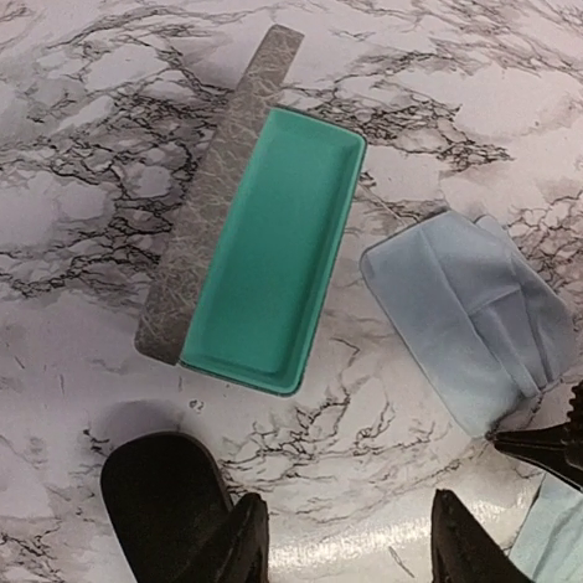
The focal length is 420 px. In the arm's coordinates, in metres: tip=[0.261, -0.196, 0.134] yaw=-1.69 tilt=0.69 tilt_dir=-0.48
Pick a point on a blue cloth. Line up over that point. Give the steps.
Blue cloth: pixel (488, 331)
Where the gripper would land: (285, 441)
Error right in the picture ≈ 0.128 m
Error up in the picture ≈ 0.060 m
Picture right, in the arm's axes = (cos(yaw), sin(yaw)) = (cos(-1.69), sin(-1.69)) = (-0.119, -0.993)
Picture up, in the arm's axes = (-sin(yaw), cos(yaw)) = (0.993, -0.119)
Move = error right × picture right + error up × picture up = 0.128 × (-0.119, -0.993) + 0.060 × (0.993, -0.119) = (0.044, -0.134) m
Target = tip + move = (0.261, -0.196) + (0.044, -0.134) = (0.305, -0.330) m
Length of the move = √(0.044² + (-0.134)²) = 0.141 m
Lined up to begin with (within 0.02 m)? 0.141 ≥ 0.02, so no
